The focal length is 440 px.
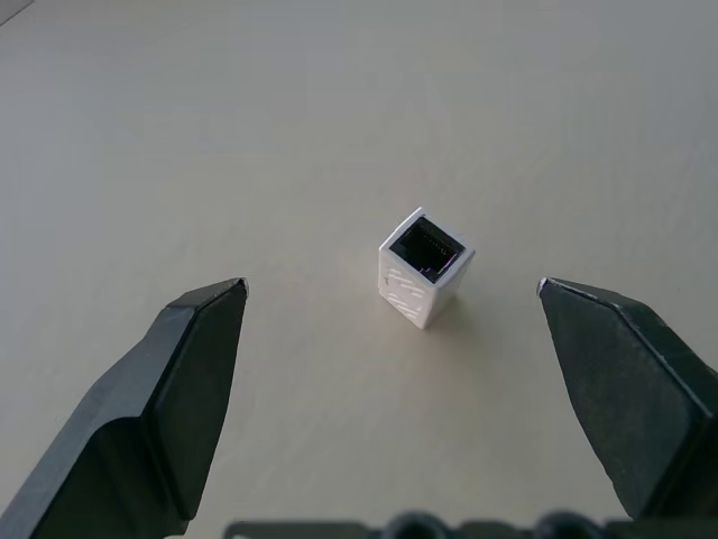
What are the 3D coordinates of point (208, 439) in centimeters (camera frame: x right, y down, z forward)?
(-2.7, 3.0, 7.7)

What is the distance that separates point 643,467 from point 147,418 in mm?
75

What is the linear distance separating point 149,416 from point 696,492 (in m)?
0.078

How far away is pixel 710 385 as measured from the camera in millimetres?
62

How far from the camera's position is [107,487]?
58 millimetres

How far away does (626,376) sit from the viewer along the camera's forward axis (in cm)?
7.3

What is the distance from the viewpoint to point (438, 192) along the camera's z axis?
0.709ft

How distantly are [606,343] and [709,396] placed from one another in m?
0.020

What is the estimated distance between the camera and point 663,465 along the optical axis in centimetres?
6.5

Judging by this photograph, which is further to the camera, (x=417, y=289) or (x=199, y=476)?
(x=417, y=289)

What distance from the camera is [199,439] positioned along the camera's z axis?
7.3cm

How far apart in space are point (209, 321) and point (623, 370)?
7.3 centimetres

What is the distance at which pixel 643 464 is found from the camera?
69 millimetres

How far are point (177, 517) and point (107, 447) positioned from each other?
0.021 m

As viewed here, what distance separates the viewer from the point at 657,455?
0.215ft

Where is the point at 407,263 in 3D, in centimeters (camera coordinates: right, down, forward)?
(1.7, -0.3, 15.5)

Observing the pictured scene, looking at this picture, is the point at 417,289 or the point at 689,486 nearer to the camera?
the point at 689,486

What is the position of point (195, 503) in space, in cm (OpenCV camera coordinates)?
(-2.7, 3.9, 7.2)

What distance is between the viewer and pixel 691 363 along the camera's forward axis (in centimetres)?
6.6
